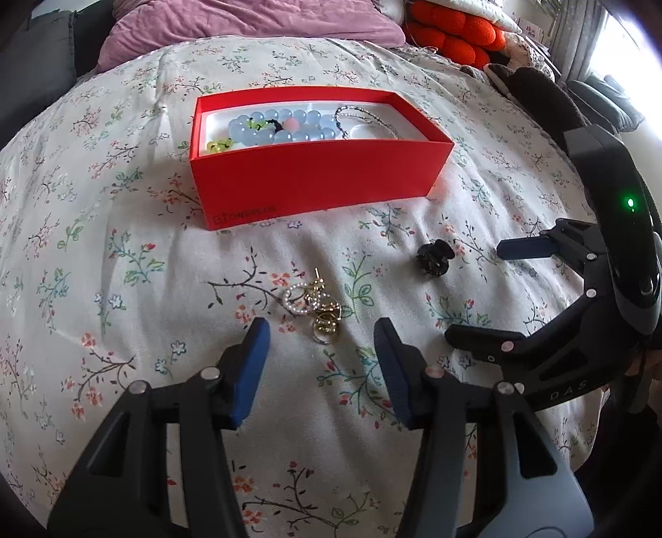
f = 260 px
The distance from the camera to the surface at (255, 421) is 99 mm.
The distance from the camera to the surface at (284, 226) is 156 mm.
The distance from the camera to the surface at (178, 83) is 227 mm.
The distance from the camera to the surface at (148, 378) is 97 mm.
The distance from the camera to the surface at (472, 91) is 367 mm.
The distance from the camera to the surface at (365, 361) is 123 mm.
